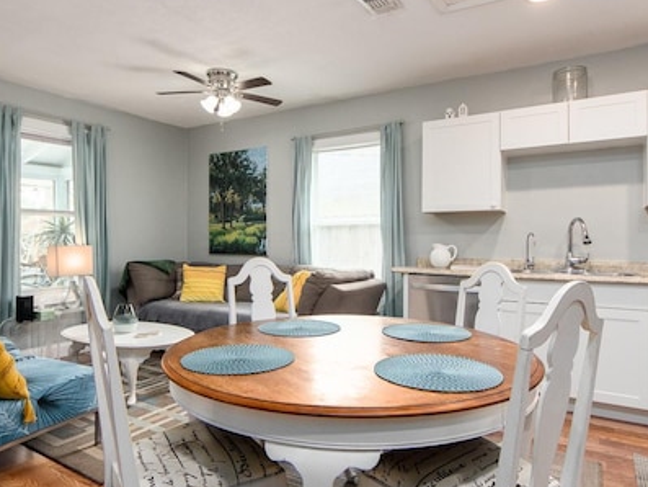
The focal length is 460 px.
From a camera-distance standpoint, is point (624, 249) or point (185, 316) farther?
point (185, 316)

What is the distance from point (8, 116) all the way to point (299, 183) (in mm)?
2673

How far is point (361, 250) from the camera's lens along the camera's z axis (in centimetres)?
476

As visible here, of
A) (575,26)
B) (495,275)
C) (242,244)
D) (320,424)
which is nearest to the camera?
(320,424)

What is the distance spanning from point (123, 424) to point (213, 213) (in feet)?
15.4

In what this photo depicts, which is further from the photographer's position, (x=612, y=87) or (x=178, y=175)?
(x=178, y=175)

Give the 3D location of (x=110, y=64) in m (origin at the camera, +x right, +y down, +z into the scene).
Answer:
(-1.74, -1.48, 3.90)

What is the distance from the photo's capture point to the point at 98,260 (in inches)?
199

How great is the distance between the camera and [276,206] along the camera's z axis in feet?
17.6

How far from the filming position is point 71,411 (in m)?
2.65

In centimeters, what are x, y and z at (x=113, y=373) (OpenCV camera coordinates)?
(-55, 34, 130)

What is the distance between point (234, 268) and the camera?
5.37 m

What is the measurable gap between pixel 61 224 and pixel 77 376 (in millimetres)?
2681

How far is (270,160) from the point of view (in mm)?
5365

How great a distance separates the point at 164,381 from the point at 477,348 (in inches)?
118

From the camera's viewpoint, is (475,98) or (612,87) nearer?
(612,87)

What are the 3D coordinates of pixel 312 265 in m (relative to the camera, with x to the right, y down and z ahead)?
(-0.10, 0.22, 4.95)

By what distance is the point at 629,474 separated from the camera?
2.28m

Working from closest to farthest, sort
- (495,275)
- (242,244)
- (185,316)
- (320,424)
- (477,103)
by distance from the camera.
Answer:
(320,424) < (495,275) < (477,103) < (185,316) < (242,244)

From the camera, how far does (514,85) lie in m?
3.73

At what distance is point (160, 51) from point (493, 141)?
2.67 m

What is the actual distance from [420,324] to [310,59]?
2.45 metres

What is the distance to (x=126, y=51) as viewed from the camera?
3609 mm
